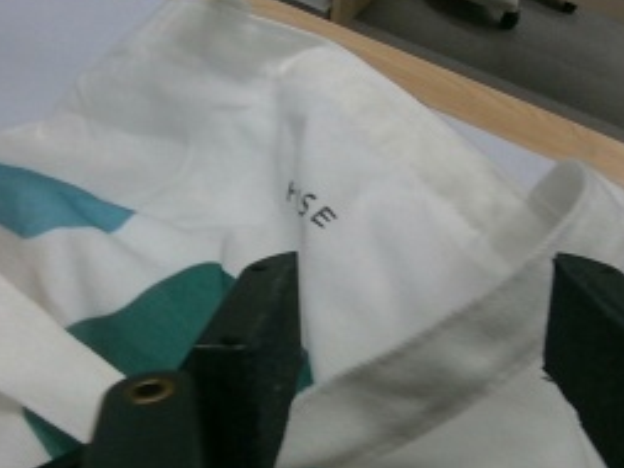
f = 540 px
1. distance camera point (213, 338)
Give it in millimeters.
~73 mm
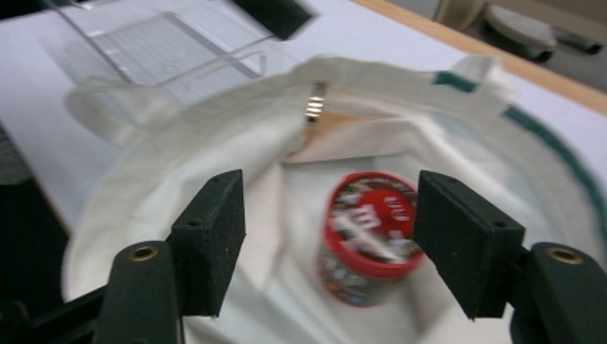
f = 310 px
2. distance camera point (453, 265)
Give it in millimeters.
~81 mm
